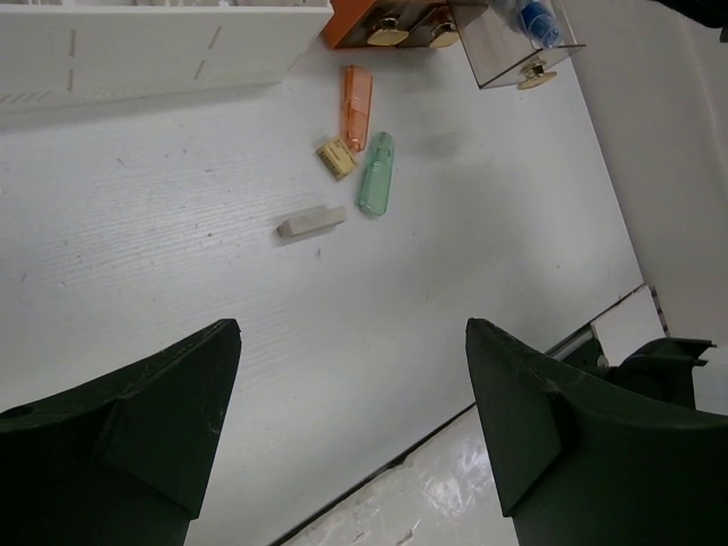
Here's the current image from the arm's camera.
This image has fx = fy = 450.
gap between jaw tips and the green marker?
Around 27.5 centimeters

